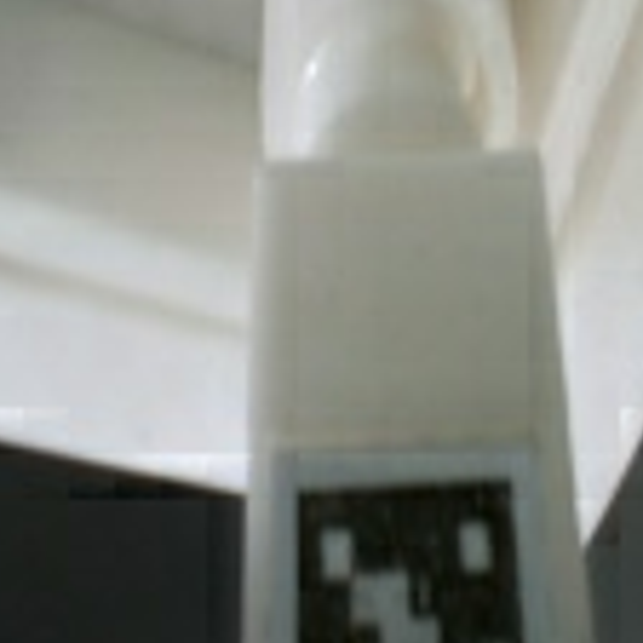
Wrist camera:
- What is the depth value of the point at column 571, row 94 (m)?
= 0.113
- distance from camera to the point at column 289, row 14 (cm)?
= 10.8
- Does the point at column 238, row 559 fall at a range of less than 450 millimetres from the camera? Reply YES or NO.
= YES
